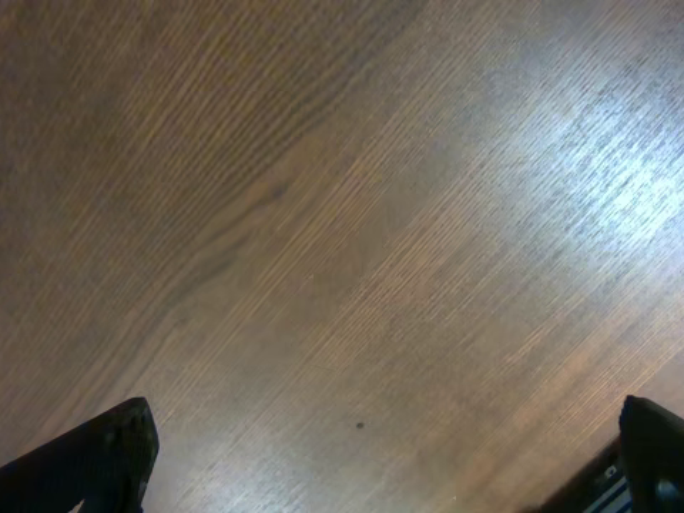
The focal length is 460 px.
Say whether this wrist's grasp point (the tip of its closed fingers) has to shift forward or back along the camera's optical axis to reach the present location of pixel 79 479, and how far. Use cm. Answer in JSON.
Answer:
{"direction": "back", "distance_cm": 1.7}

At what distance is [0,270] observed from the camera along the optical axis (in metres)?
0.248

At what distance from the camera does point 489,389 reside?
0.308m

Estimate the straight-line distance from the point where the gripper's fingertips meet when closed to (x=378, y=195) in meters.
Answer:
0.169

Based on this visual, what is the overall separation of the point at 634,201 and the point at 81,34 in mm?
302

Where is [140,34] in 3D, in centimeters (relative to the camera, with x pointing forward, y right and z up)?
(21.2, -8.9, 9.9)

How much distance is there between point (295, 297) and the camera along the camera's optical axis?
26.8cm

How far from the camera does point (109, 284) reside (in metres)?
0.256

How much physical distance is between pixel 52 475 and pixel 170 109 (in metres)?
0.188

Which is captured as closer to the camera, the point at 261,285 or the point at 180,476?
the point at 261,285

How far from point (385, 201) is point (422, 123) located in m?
0.045

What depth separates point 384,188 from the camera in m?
0.248

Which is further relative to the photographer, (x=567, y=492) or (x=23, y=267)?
(x=567, y=492)

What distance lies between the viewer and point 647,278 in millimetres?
285

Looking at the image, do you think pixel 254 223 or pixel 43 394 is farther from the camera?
pixel 43 394

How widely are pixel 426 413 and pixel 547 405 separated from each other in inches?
3.52

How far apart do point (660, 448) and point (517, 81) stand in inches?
8.05

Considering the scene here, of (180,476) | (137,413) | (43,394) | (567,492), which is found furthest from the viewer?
(567,492)

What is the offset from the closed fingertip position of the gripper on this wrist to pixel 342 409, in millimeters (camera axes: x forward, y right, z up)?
(207, -6, -65)

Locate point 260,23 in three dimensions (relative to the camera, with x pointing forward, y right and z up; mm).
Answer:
(214, -37, 107)

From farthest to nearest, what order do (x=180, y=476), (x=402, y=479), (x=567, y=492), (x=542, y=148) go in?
(x=567, y=492), (x=402, y=479), (x=180, y=476), (x=542, y=148)

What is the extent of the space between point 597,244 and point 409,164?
0.431ft

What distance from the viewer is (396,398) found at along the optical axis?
0.993ft

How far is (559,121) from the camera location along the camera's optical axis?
242 mm

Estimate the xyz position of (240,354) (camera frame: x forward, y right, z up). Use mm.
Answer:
(279, -59, -58)

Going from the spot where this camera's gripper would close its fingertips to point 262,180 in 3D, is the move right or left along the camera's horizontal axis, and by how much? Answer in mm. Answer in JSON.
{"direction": "left", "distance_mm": 47}

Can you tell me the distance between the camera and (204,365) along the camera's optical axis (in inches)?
11.02
